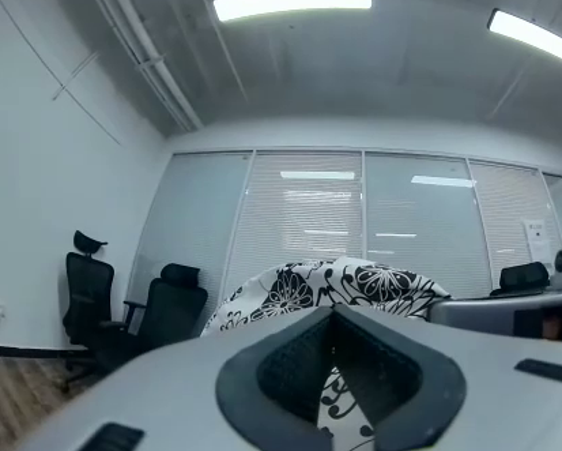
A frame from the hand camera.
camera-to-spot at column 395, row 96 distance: 6.0ft
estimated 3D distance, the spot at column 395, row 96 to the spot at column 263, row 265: 7.5ft
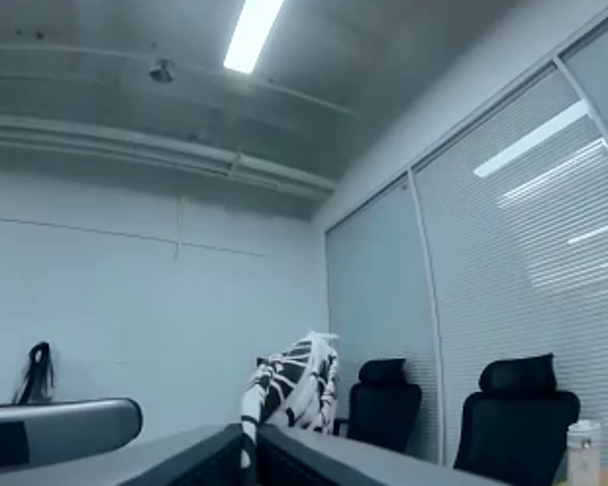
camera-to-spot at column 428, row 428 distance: 4.6ft
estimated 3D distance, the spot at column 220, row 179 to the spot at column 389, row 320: 6.7ft
